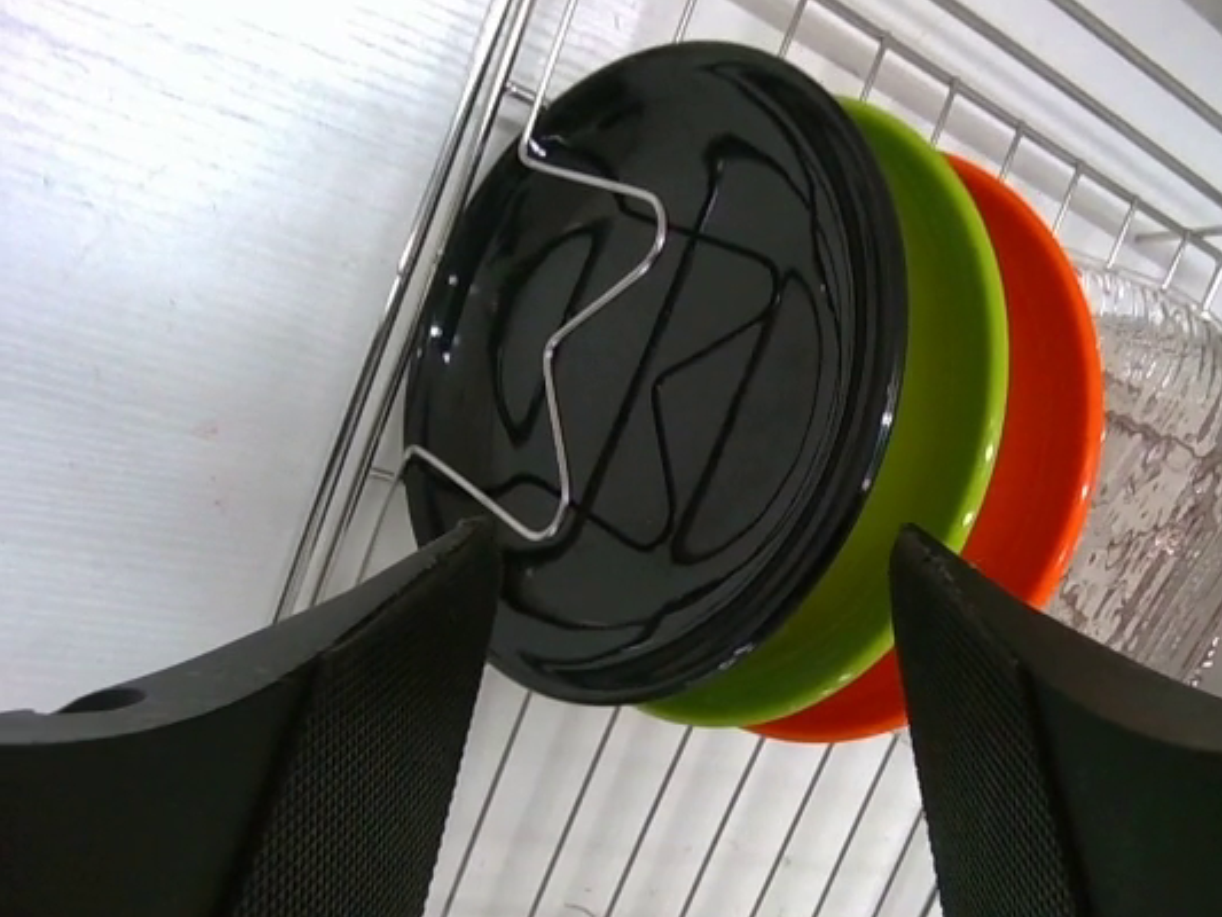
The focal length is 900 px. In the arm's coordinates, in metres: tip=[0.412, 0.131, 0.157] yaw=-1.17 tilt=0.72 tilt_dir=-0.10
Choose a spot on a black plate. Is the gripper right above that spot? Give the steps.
Black plate: at (732, 390)
Where the gripper would land: (617, 471)
Error right in the image ≈ 0.019 m
Error up in the image ≈ 0.019 m
Image right, in the arm's axes = (cos(yaw), sin(yaw)) = (cos(-1.17), sin(-1.17)) = (0.390, -0.921)
Image up, in the arm's axes = (-sin(yaw), cos(yaw)) = (0.921, 0.390)
Move = error right * image right + error up * image up = 0.019 * (0.390, -0.921) + 0.019 * (0.921, 0.390) = (0.025, -0.010) m
Target = tip + move = (0.412, 0.131) + (0.025, -0.010) = (0.437, 0.121) m
Distance to move = sqrt(0.025^2 + (-0.010)^2) = 0.027 m
Lined up (within 0.02 m)? 0.027 >= 0.02, so no
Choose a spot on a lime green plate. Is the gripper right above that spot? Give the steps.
Lime green plate: at (936, 471)
Where the gripper would land: (617, 471)
Error right in the image ≈ 0.052 m
Error up in the image ≈ 0.006 m
Image right, in the arm's axes = (cos(yaw), sin(yaw)) = (cos(-1.17), sin(-1.17)) = (0.390, -0.921)
Image up, in the arm's axes = (-sin(yaw), cos(yaw)) = (0.921, 0.390)
Move = error right * image right + error up * image up = 0.052 * (0.390, -0.921) + 0.006 * (0.921, 0.390) = (0.026, -0.046) m
Target = tip + move = (0.412, 0.131) + (0.026, -0.046) = (0.438, 0.085) m
Distance to move = sqrt(0.026^2 + (-0.046)^2) = 0.053 m
Lined up (within 0.02 m)? 0.053 >= 0.02, so no
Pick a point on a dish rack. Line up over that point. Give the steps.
Dish rack: at (624, 844)
Where the gripper would land: (617, 471)
Error right in the image ≈ 0.028 m
Error up in the image ≈ -0.180 m
Image right, in the arm's axes = (cos(yaw), sin(yaw)) = (cos(-1.17), sin(-1.17)) = (0.390, -0.921)
Image up, in the arm's axes = (-sin(yaw), cos(yaw)) = (0.921, 0.390)
Move = error right * image right + error up * image up = 0.028 * (0.390, -0.921) + (-0.180) * (0.921, 0.390) = (-0.155, -0.096) m
Target = tip + move = (0.412, 0.131) + (-0.155, -0.096) = (0.257, 0.035) m
Distance to move = sqrt((-0.155)^2 + (-0.096)^2) = 0.182 m
Lined up to begin with (within 0.02 m)? 0.182 >= 0.02, so no
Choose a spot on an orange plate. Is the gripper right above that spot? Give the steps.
Orange plate: at (1021, 544)
Where the gripper would land: (617, 471)
Error right in the image ≈ 0.073 m
Error up in the image ≈ -0.012 m
Image right, in the arm's axes = (cos(yaw), sin(yaw)) = (cos(-1.17), sin(-1.17)) = (0.390, -0.921)
Image up, in the arm's axes = (-sin(yaw), cos(yaw)) = (0.921, 0.390)
Move = error right * image right + error up * image up = 0.073 * (0.390, -0.921) + (-0.012) * (0.921, 0.390) = (0.017, -0.072) m
Target = tip + move = (0.412, 0.131) + (0.017, -0.072) = (0.429, 0.059) m
Distance to move = sqrt(0.017^2 + (-0.072)^2) = 0.074 m
Lined up (within 0.02 m)? 0.074 >= 0.02, so no
